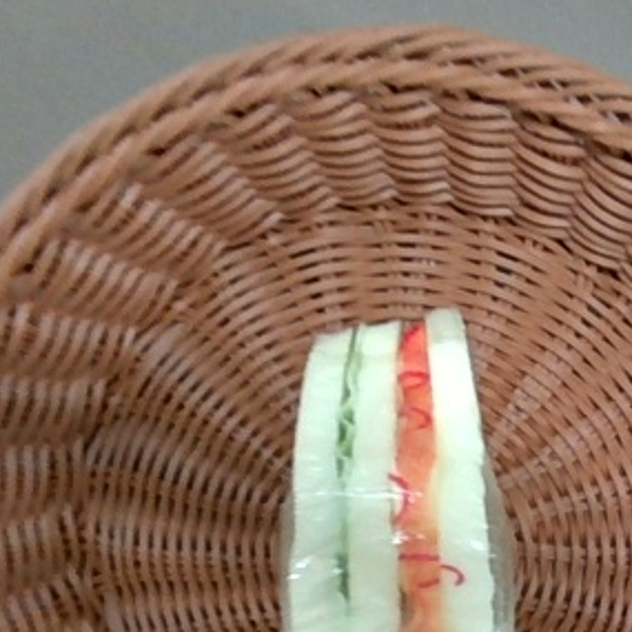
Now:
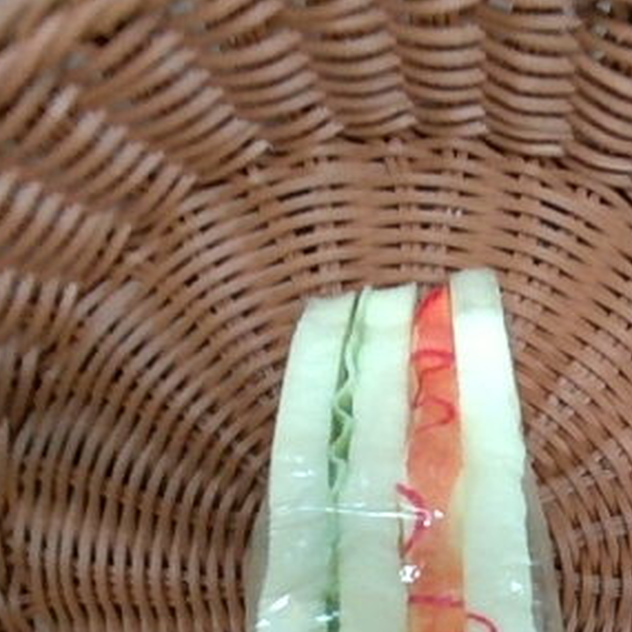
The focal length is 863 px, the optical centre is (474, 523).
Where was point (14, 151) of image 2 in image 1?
[93, 233]
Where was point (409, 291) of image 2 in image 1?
[394, 327]
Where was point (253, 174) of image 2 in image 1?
[271, 237]
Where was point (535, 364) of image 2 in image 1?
[496, 379]
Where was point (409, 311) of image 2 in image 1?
[395, 342]
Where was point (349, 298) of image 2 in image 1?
[348, 333]
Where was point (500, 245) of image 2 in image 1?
[465, 286]
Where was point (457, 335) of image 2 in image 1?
[432, 360]
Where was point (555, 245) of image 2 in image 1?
[508, 285]
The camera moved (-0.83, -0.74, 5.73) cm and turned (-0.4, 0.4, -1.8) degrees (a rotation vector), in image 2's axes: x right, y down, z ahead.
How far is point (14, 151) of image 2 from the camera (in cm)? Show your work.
Same point in image 1: (93, 233)
Lens distortion: small
With the camera's turn undone = (93, 233) rotated by (0.4, -0.4, 1.8) degrees = (94, 213)
Disparity in x = 94 - 14 = 80 px
Pixels from centre = 94 - 474 = -380 px
Depth = (focal length * move right - pixels from centre * move ahead) / disparity = (863 * (-0.83) - (-380) * 5.73) / 80 = (-716.29 - (-2177.4)) / 80 = 1461.11 / 80 = 18.3 cm
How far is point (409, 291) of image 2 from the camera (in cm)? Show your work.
Same point in image 1: (394, 327)
Lens distortion: small
With the camera's turn undone = (394, 327) rotated by (0.4, -0.4, 1.8) degrees = (394, 318)
Disparity in y = 318 - 291 = 27 px
Pixels from centre = 318 - 523 = -205 px
Depth = (focal length * move down - pixels from centre * move ahead) / disparity = (863 * (-0.74) - (-205) * 5.73) / 27 = (-638.62 - (-1174.65)) / 27 = 536.03 / 27 = 19.9 cm
